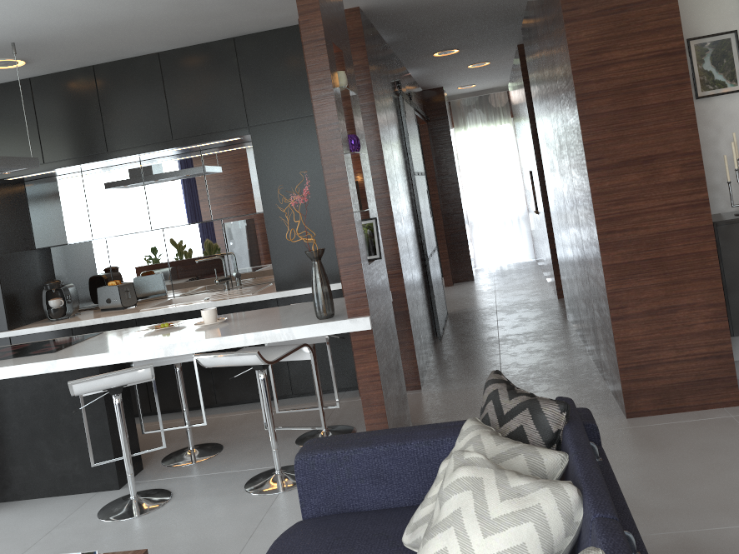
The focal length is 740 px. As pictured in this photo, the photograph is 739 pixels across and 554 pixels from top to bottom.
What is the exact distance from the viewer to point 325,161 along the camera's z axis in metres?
3.45

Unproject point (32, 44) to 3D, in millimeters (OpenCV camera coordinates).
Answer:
(-2043, -1410, 4394)

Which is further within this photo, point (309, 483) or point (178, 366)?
point (178, 366)

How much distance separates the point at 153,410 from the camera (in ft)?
17.8

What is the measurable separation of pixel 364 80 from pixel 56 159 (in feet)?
7.64

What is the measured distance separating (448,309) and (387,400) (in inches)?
166

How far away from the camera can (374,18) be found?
16.6ft

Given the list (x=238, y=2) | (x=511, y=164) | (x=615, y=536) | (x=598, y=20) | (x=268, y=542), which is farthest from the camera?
(x=511, y=164)

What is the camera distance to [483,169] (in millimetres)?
10586

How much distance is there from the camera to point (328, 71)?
3.39 metres

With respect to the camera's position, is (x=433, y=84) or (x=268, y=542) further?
(x=433, y=84)

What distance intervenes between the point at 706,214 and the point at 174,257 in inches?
158

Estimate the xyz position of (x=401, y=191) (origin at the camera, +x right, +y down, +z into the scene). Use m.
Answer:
(0.24, -0.64, 5.47)

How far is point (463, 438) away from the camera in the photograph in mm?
2198

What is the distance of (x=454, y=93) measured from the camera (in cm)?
1028

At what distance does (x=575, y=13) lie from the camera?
3.54 m

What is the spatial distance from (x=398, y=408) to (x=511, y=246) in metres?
7.17

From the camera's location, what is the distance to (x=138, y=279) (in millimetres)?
6040

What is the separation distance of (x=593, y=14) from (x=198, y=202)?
331 centimetres

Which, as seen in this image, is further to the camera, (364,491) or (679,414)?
(679,414)

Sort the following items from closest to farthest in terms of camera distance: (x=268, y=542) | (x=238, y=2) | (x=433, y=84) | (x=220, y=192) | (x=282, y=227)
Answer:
(x=268, y=542)
(x=238, y=2)
(x=282, y=227)
(x=220, y=192)
(x=433, y=84)

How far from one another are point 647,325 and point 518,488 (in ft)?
7.35

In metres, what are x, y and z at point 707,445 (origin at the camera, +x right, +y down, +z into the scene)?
(1.48, 0.74, 3.29)
